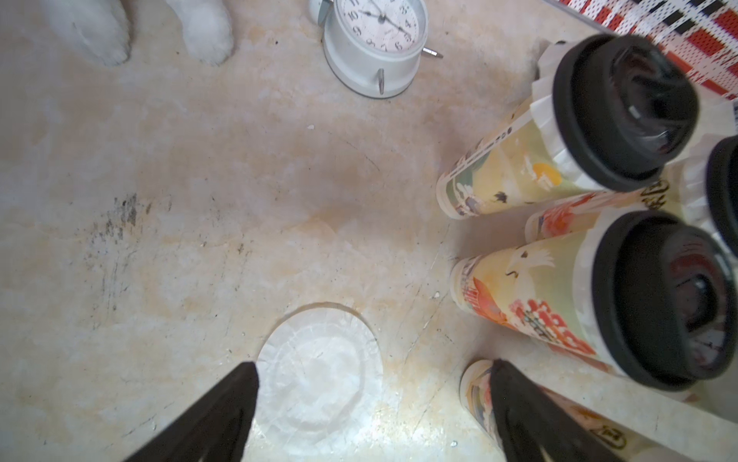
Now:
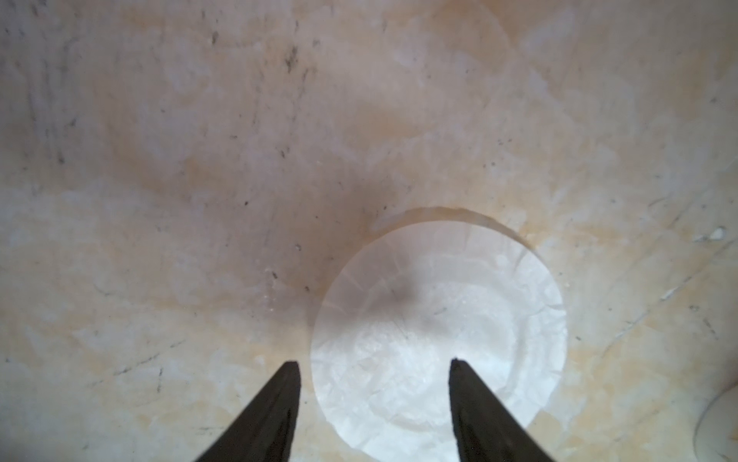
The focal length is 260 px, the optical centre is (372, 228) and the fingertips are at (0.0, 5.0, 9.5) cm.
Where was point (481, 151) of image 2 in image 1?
[329, 275]
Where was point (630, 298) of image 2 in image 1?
[409, 331]
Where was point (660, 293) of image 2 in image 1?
[422, 326]
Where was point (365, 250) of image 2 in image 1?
[278, 329]
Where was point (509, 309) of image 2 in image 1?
[353, 346]
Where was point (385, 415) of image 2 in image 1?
[295, 423]
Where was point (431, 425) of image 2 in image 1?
[323, 424]
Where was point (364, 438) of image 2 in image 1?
[284, 441]
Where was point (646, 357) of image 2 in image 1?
[425, 359]
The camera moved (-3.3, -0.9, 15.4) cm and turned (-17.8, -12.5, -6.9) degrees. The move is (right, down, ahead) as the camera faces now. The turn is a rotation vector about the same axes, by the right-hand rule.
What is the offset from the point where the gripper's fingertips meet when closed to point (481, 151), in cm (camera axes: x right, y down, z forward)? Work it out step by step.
In image 1: (329, 275)
Lens distortion: small
Without the rotation = (329, 275) rotated by (17.8, 12.5, 6.9) degrees = (386, 191)
Shift in x = 386 - 481 = -95 px
Pixels from centre = 386 - 372 = 14 px
Depth = (focal length * move right - pixels from centre * move ahead) / shift = (260 * (-3.3) - 14 * 15.4) / (-95) = (-858 - 215.6) / (-95) = -1073.6 / (-95) = 11.3 cm
Right of the camera ~ 4.7 cm
Down from the camera ~ -3.1 cm
From the fingertips = (right, down, depth) - fingertips = (4.7, -3.1, 11.3) - (0.0, 5.0, 9.5) = (4.7, -8.1, 1.8) cm
Is that point where the fingertips would close? no
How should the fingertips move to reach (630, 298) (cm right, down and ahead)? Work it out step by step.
In image 1: (409, 331)
Lens distortion: small
Without the rotation = (409, 331) rotated by (17.8, 12.5, 6.9) degrees = (457, 255)
Shift in x = 457 - 630 = -173 px
Pixels from centre = 457 - 372 = 85 px
Depth = (focal length * move right - pixels from centre * move ahead) / shift = (260 * (-3.3) - 85 * 15.4) / (-173) = (-858 - 1309) / (-173) = -2167 / (-173) = 12.5 cm
Right of the camera ~ 12.4 cm
Down from the camera ~ 3.2 cm
From the fingertips = (right, down, depth) - fingertips = (12.4, 3.2, 12.5) - (0.0, 5.0, 9.5) = (12.4, -1.8, 3.0) cm
Is that point where the fingertips would close? no
